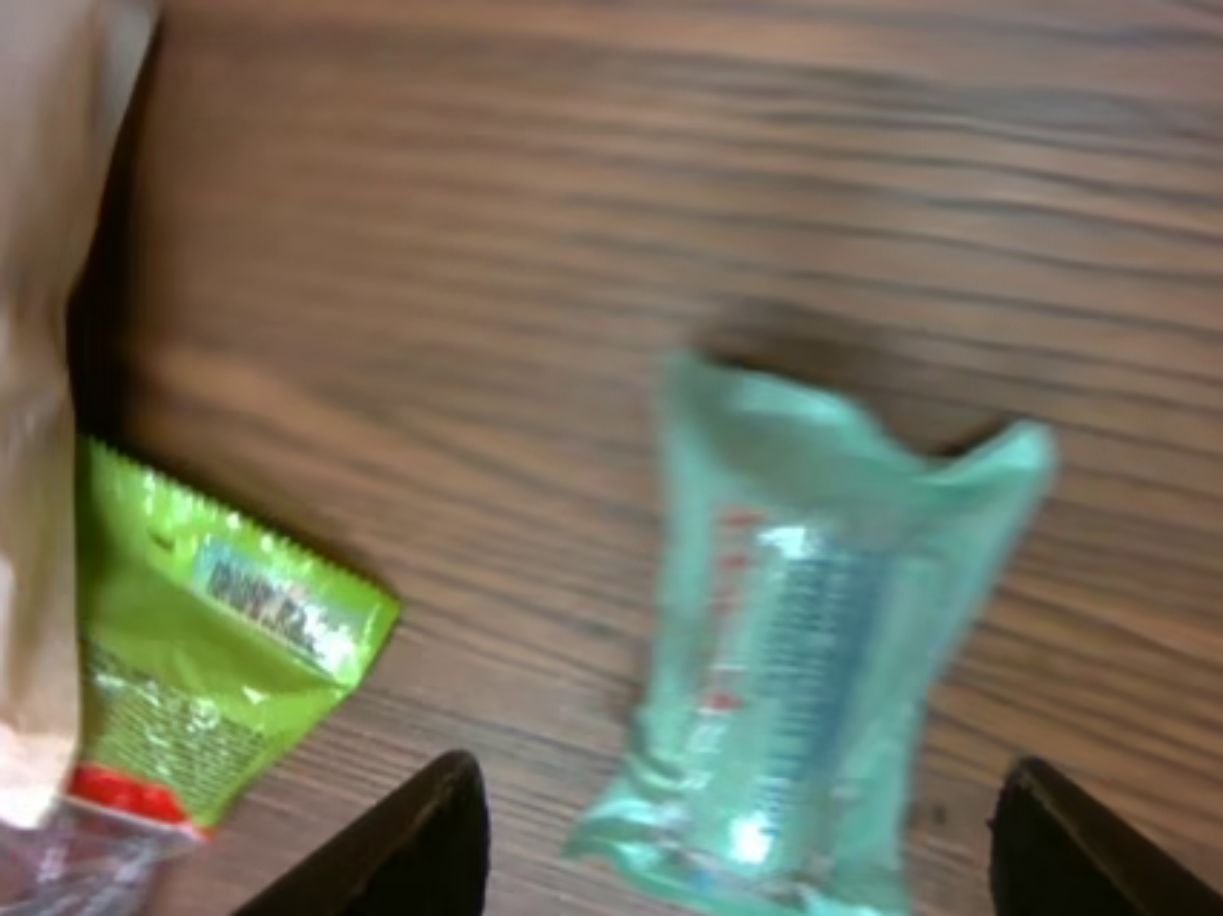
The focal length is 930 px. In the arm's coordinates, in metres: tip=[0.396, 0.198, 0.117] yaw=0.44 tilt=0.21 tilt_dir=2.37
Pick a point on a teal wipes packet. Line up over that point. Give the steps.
Teal wipes packet: at (842, 538)
Going straight down, the gripper lands at: (768, 550)
Error right in the image ≈ 0.014 m
Error up in the image ≈ 0.001 m
Image right, in the arm's axes = (cos(yaw), sin(yaw)) = (cos(0.44), sin(0.44)) = (0.905, 0.426)
Image up, in the arm's axes = (-sin(yaw), cos(yaw)) = (-0.426, 0.905)
Move = error right × image right + error up × image up = 0.014 × (0.905, 0.426) + 0.001 × (-0.426, 0.905) = (0.012, 0.007) m
Target = tip + move = (0.396, 0.198) + (0.012, 0.007) = (0.408, 0.205) m
Length of the move = √(0.012² + 0.007²) = 0.014 m
Already lined up (within 0.02 m)? 0.014 < 0.02, so yes
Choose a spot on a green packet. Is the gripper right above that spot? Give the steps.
Green packet: at (231, 627)
Going straight down, the gripper lands at: (768, 550)
Error right in the image ≈ -0.128 m
Error up in the image ≈ -0.034 m
Image right, in the arm's axes = (cos(yaw), sin(yaw)) = (cos(0.44), sin(0.44)) = (0.905, 0.426)
Image up, in the arm's axes = (-sin(yaw), cos(yaw)) = (-0.426, 0.905)
Move = error right × image right + error up × image up = -0.128 × (0.905, 0.426) + (-0.034) × (-0.426, 0.905) = (-0.101, -0.085) m
Target = tip + move = (0.396, 0.198) + (-0.101, -0.085) = (0.295, 0.113) m
Length of the move = √((-0.101)² + (-0.085)²) = 0.132 m
Lined up (within 0.02 m)? 0.132 ≥ 0.02, so no
